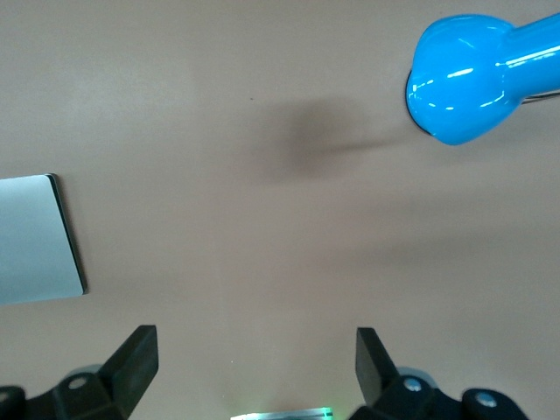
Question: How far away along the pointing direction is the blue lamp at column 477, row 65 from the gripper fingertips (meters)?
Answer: The blue lamp at column 477, row 65: 0.125 meters.

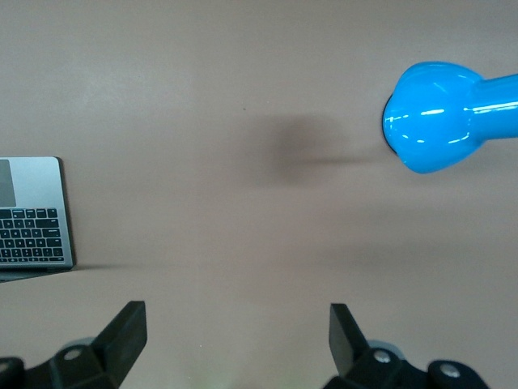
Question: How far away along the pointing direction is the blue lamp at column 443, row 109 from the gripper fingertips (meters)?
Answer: The blue lamp at column 443, row 109: 0.138 meters.

